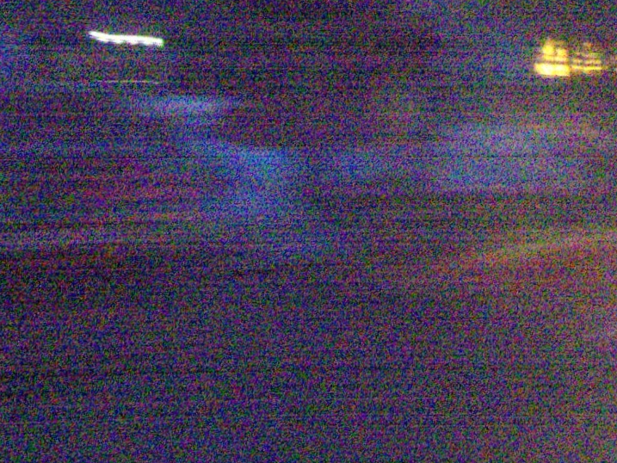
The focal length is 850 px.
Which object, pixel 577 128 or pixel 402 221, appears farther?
pixel 402 221

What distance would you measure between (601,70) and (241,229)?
12.3ft

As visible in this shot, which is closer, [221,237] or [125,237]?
[125,237]

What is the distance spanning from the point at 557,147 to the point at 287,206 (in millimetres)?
3520

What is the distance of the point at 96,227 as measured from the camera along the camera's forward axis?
19.2 feet

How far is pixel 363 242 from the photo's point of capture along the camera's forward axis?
6.87 meters

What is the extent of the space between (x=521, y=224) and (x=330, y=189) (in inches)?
126

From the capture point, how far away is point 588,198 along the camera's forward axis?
8401 mm

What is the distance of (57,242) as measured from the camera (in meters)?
5.74

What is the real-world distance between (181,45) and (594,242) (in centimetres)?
599

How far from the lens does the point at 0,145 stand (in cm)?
572

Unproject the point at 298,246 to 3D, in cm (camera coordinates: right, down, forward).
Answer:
(-7, 12, 770)

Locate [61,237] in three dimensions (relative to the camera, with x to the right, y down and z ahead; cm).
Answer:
(-152, 2, 578)

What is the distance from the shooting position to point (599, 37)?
22.9 feet

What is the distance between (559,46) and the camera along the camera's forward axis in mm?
7165

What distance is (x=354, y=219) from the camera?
7.26 metres

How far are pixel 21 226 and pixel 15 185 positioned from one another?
0.25 meters

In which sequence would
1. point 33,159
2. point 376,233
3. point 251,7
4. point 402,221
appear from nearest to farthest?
point 33,159 → point 376,233 → point 402,221 → point 251,7

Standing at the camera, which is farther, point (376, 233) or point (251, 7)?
point (251, 7)

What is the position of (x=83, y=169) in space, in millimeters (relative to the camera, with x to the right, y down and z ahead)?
(-1421, -395, 5846)

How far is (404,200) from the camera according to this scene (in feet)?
25.4

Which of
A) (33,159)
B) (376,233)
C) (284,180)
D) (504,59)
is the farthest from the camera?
(284,180)

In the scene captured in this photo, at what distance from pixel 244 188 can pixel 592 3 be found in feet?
16.8
